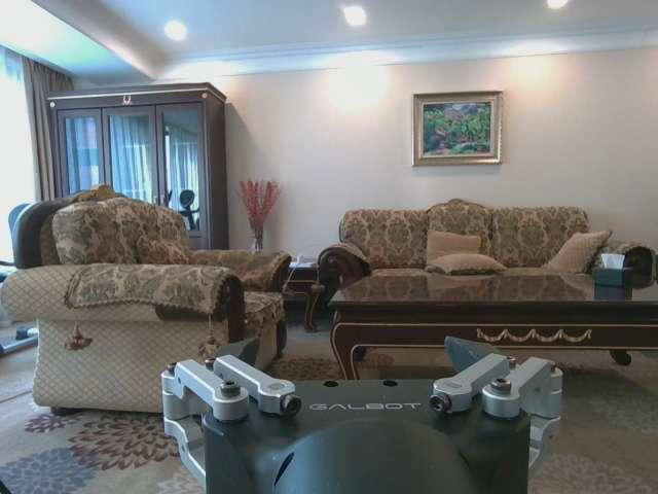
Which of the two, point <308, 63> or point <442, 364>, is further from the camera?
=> Point <308, 63>
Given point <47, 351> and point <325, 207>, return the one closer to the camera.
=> Point <47, 351>
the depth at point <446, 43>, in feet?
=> ~12.1 feet
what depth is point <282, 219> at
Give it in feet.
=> ~13.0 feet
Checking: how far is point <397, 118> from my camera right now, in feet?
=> ~12.5 feet
